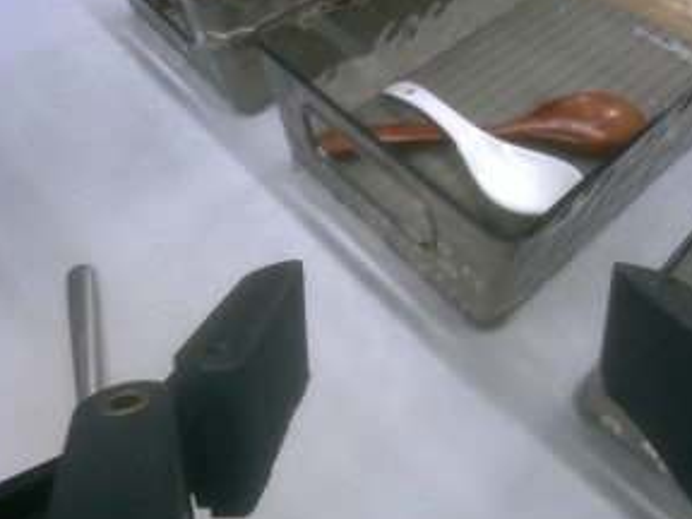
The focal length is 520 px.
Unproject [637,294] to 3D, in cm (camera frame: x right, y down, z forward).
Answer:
(4.8, 0.6, 8.2)

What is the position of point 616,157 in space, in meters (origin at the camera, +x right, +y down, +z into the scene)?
(0.096, -0.036, 0.175)

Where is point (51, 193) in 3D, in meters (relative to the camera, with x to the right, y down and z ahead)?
(-0.158, -0.036, 0.304)

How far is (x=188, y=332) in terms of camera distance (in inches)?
9.81

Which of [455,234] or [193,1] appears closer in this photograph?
[455,234]

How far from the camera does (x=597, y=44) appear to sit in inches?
12.24

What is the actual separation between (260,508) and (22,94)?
29.6 centimetres

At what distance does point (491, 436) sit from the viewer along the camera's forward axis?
8.11 inches

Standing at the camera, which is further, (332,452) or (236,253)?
(236,253)

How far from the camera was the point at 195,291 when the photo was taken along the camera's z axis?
260mm

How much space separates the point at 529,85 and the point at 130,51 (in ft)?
0.845

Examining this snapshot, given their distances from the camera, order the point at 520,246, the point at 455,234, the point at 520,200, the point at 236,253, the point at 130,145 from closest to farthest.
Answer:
the point at 520,246, the point at 455,234, the point at 520,200, the point at 236,253, the point at 130,145

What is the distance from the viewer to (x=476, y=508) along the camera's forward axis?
194 millimetres

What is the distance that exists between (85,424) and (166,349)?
0.621 ft

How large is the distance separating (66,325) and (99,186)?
8.3cm

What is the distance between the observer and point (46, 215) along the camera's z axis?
0.971ft

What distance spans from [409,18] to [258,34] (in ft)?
0.326

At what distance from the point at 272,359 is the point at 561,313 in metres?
0.183

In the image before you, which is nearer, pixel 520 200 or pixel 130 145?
pixel 520 200

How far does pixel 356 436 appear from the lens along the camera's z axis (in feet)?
0.703

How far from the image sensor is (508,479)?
0.197 metres

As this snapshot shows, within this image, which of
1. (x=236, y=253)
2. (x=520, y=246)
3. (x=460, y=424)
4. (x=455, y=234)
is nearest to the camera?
(x=520, y=246)

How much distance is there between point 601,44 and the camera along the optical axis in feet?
1.019
